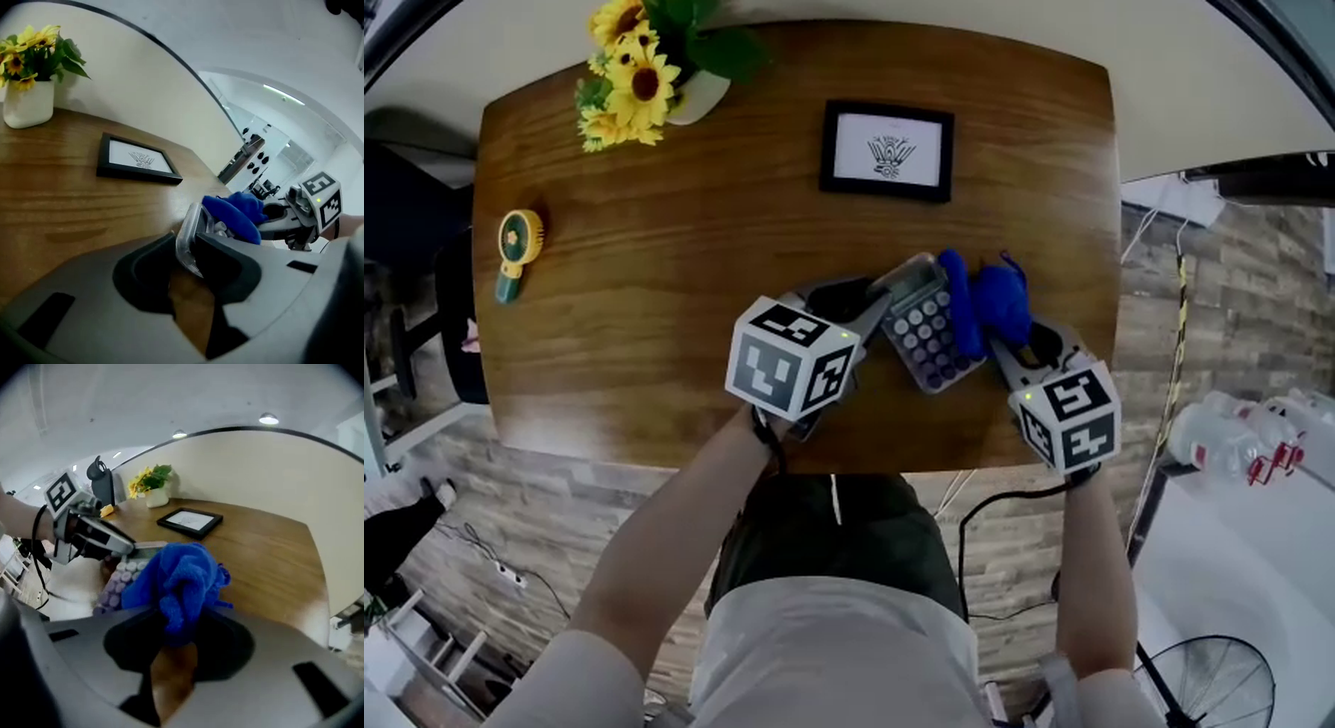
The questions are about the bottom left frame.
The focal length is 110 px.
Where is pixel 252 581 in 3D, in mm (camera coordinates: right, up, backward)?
(105, -53, -137)

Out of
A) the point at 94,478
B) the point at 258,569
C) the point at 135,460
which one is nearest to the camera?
the point at 258,569

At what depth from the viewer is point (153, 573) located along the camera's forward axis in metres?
0.097

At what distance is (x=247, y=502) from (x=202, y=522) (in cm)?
21.1

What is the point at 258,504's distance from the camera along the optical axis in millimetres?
308

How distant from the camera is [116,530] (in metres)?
0.204

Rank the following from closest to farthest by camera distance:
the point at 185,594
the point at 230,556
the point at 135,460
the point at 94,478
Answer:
the point at 185,594, the point at 230,556, the point at 135,460, the point at 94,478

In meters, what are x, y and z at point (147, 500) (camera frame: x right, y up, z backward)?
(-0.153, 0.205, -0.446)

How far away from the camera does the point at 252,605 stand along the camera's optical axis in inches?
4.41

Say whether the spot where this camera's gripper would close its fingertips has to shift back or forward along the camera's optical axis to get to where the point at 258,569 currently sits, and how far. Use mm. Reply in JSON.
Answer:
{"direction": "forward", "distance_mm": 45}

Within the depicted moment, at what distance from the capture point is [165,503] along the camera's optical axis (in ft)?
1.514

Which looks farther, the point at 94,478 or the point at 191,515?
the point at 94,478

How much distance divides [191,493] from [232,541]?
1.103ft

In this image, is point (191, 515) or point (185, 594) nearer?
point (185, 594)

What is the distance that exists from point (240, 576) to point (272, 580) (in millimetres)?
51

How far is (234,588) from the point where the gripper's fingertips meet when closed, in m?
0.086

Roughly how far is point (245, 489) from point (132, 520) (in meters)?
0.419

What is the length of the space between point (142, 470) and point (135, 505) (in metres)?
0.236

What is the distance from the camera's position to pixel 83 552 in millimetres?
174

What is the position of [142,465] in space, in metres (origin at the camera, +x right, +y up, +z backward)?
(-0.231, 0.476, -0.527)

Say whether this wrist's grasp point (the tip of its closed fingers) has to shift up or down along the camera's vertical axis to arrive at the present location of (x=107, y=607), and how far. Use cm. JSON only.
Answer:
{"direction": "down", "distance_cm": 2.2}

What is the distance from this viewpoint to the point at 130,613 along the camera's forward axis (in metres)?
0.065

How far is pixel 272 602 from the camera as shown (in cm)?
10.7

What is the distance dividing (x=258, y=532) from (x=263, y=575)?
0.128 meters

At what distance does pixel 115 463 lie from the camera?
2.413 ft

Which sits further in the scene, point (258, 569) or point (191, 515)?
point (191, 515)

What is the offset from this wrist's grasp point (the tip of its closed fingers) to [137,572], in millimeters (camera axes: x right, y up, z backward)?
(-59, 16, -44)
